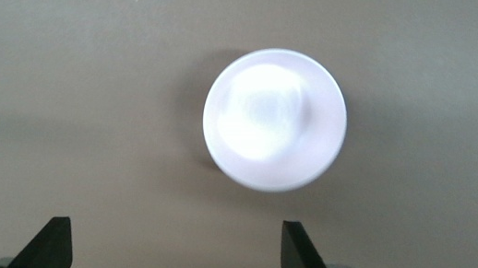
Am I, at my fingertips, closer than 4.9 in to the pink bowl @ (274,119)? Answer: no
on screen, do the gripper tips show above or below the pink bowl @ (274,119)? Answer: below
